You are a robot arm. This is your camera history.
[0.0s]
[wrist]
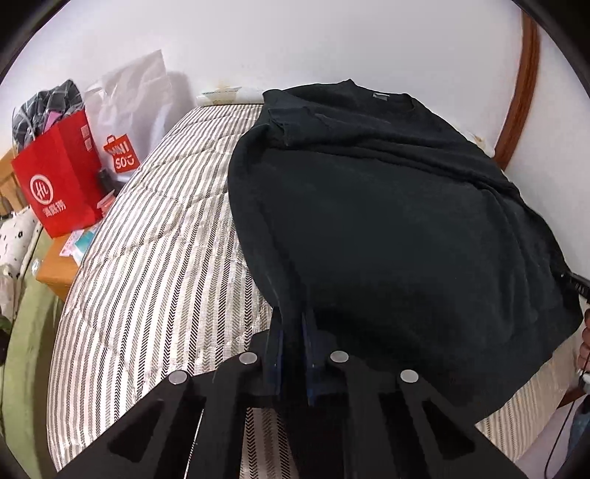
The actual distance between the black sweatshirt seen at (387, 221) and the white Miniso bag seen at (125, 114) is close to 48.4 cm.
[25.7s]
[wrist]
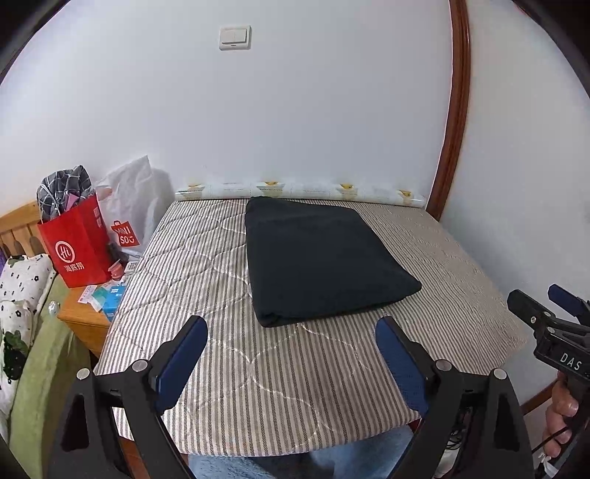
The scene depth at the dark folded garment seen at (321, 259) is 37.6 cm.
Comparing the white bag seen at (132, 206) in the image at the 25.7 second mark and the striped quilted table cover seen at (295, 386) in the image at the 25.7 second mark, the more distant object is the white bag.
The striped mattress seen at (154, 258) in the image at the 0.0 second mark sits 14.3 cm from the camera.
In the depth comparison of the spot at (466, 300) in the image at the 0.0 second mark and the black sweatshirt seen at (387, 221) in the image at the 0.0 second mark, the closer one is the spot at (466, 300) in the image at the 0.0 second mark.
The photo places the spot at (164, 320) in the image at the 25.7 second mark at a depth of 31.4 cm.
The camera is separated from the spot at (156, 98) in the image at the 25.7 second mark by 45.4 cm.
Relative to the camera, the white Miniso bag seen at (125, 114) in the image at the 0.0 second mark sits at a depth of 28.7 cm.
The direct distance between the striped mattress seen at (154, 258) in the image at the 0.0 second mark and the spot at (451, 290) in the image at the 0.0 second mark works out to 21.7 cm.
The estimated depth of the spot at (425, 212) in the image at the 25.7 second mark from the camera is 74.2 cm.
